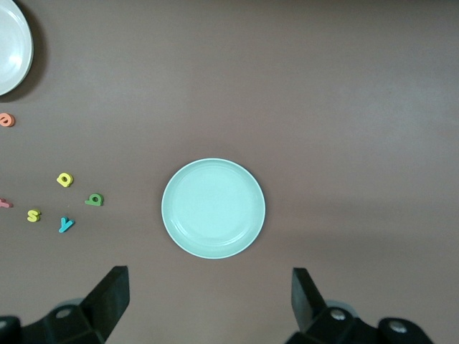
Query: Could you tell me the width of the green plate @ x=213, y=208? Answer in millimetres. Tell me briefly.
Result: The physical width of the green plate @ x=213, y=208 comes out to 200 mm.
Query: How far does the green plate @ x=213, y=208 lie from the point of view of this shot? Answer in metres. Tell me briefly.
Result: The distance from the camera to the green plate @ x=213, y=208 is 0.553 m.
